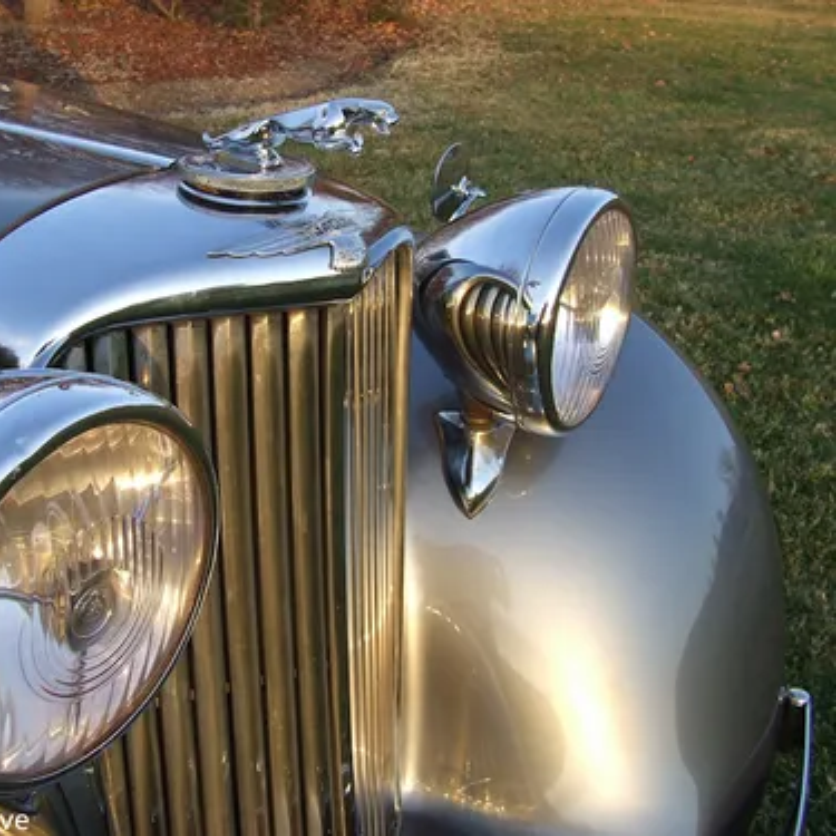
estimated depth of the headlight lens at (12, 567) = 1.1 m
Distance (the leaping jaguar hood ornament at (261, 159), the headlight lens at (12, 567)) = 0.4 m
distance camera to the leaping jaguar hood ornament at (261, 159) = 1.4 m
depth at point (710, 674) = 1.5 m
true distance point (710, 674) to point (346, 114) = 0.5 m
